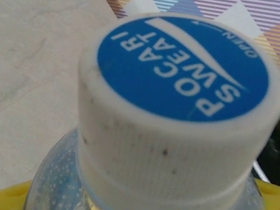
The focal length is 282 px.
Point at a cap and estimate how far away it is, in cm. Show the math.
Position in the image: (181, 68)
Opposite edges: (79, 124), (274, 124)
Apparent size = 274 - 79 = 195 px
Physical size ≈ 3.7 cm
Distance from the camera = focal length · physical size / apparent size = 282 · 3.7 / 195 = 5.4 cm
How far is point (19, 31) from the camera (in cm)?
49.1
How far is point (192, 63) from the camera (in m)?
0.06
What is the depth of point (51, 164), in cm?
7.4
